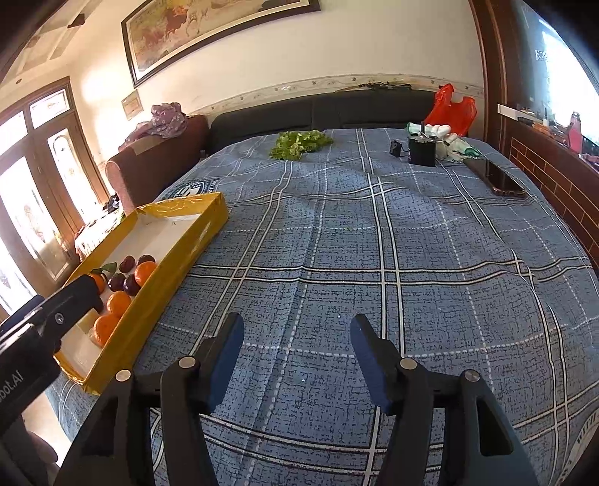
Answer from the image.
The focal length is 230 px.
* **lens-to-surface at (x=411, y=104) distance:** 1.080 metres
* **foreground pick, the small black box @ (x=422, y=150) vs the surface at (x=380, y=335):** the surface at (x=380, y=335)
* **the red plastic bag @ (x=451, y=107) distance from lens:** 0.725 metres
